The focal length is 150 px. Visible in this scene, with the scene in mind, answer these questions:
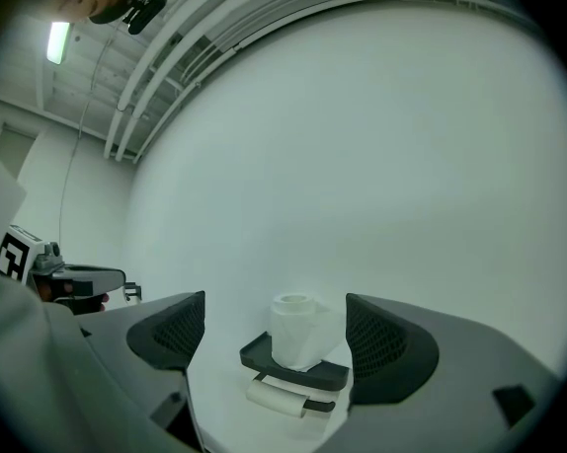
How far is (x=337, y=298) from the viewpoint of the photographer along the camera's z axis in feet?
0.746

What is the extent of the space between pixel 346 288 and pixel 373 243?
8.5 centimetres

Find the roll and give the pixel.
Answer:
(296, 332)

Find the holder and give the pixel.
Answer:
(297, 376)

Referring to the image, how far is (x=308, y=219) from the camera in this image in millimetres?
277

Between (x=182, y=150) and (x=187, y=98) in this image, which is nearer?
(x=182, y=150)

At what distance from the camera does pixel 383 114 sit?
23.8 cm

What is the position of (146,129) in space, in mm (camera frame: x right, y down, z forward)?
(-1671, -1210, 1207)

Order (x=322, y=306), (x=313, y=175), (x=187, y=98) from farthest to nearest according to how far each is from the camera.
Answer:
(x=187, y=98) → (x=313, y=175) → (x=322, y=306)

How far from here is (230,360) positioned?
290mm

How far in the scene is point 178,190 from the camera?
1.828ft

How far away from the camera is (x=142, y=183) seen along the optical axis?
3.334 ft

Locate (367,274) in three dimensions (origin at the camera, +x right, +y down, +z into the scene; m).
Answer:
(0.134, 0.076, 0.215)

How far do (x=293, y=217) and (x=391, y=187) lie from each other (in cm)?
18.5

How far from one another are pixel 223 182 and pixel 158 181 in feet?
2.368

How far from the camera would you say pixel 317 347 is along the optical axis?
0.609ft

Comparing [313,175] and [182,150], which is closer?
[313,175]

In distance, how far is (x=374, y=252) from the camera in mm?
217

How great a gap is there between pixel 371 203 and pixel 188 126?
103.0 cm
